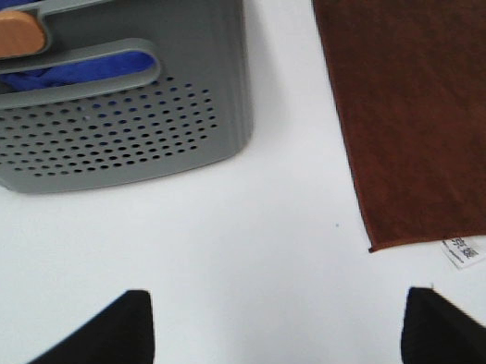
Would the basket at 113,139 remain out ahead of the end effector after it moves 0.4 meters forward? No.
State the lateral offset of the basket at 113,139 with respect to the gripper tips. (Unit: metres) left by 0.115
Would the towel at 454,121 remain out ahead of the end effector after it moves 0.6 meters forward? No.
